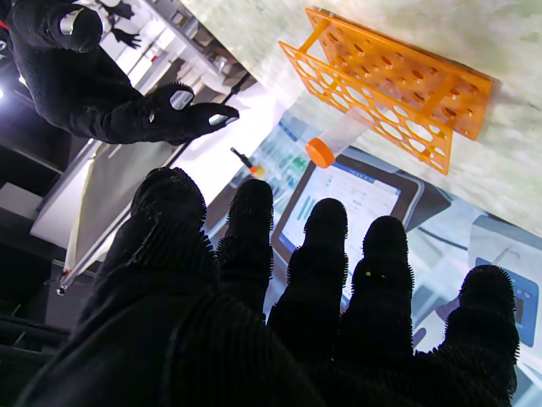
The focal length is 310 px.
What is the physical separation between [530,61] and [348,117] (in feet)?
0.55

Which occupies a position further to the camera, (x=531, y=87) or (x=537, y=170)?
(x=537, y=170)

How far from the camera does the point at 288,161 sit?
3.571 feet

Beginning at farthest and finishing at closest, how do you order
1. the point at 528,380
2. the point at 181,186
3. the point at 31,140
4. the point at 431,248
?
1. the point at 31,140
2. the point at 431,248
3. the point at 528,380
4. the point at 181,186

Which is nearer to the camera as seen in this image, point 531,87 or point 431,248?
point 531,87

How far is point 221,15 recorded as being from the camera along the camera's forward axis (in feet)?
1.99

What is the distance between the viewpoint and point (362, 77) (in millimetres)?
367

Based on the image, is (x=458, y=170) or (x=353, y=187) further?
(x=353, y=187)

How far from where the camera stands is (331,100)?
38.9cm

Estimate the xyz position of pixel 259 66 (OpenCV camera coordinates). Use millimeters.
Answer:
(-26, -323, 730)

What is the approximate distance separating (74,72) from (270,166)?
0.92 meters

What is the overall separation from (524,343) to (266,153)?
3.035ft

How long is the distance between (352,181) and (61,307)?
3.87 metres

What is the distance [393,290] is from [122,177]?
2107mm

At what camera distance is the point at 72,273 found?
63.00 inches

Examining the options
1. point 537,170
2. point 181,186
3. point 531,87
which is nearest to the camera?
point 181,186

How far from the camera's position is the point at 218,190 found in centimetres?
121.7

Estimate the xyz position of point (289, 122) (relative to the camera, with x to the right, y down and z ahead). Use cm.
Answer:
(7.4, -30.5, 116.6)

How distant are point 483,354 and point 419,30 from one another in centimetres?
24.4

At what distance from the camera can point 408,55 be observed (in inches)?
10.56

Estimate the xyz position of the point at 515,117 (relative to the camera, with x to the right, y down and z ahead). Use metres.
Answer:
(0.198, -0.070, 0.234)

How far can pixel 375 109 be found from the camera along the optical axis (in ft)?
0.98

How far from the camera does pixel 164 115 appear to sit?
0.21 meters
